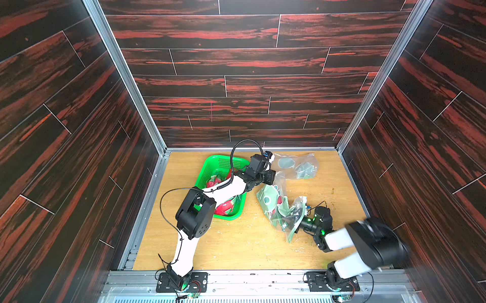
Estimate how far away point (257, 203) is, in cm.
98.7
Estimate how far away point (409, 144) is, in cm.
73.7
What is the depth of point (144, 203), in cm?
103.3
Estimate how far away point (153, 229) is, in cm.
88.9
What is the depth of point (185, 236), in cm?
56.0
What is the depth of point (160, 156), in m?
1.264
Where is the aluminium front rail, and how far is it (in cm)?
(249, 286), 74.9 cm
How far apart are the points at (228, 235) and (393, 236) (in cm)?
62.4
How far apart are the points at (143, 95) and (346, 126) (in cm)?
116.2
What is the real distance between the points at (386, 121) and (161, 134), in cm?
122.2
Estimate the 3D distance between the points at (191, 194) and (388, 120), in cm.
91.5
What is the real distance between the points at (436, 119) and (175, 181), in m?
1.179
